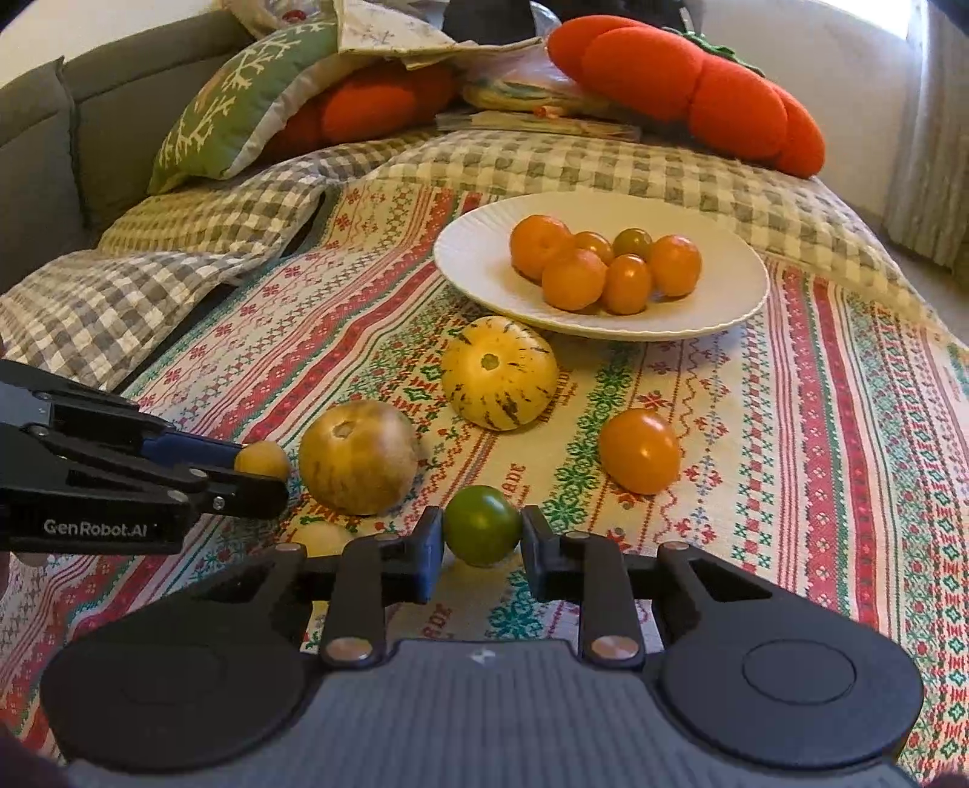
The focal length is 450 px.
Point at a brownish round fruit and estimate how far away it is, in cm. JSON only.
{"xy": [359, 456], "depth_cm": 16.5}
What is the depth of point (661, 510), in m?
0.17
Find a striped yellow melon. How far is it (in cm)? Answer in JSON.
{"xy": [500, 371], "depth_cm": 19.1}
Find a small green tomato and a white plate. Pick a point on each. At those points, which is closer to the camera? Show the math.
Small green tomato: pixel (482, 525), depth: about 13.8 cm
White plate: pixel (721, 316), depth: about 20.6 cm
Depths: 13.8 < 20.6
Closer to the camera: small green tomato
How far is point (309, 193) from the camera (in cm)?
37.2
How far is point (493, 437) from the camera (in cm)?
20.9
